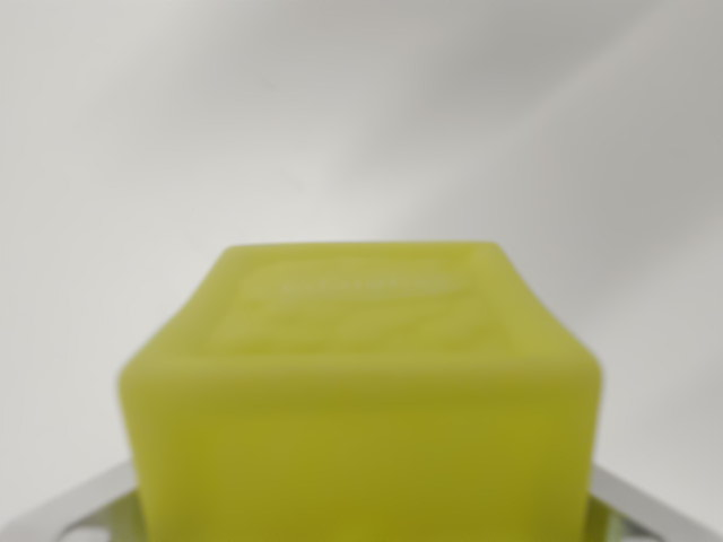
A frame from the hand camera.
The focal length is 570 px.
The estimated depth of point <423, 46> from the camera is 10.6 in.
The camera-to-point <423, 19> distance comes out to 10.5 in.
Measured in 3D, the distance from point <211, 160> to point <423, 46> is 4.6 in.
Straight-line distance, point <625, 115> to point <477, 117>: 2.8 in.
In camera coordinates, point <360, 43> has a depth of 10.6 in.
